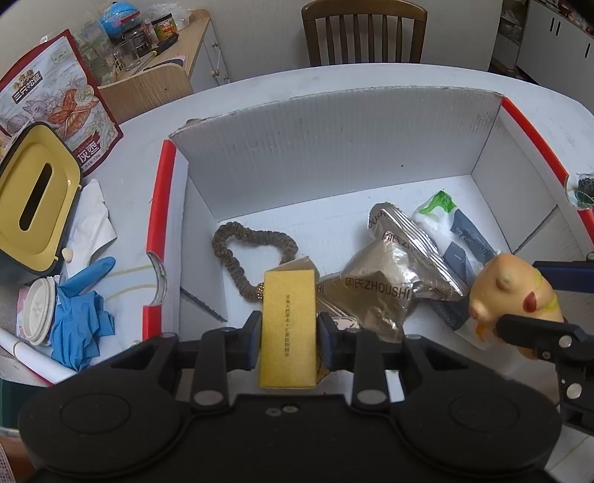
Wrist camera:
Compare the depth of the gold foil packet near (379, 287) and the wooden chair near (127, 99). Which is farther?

The wooden chair.

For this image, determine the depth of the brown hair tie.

Approx. 22.4cm.

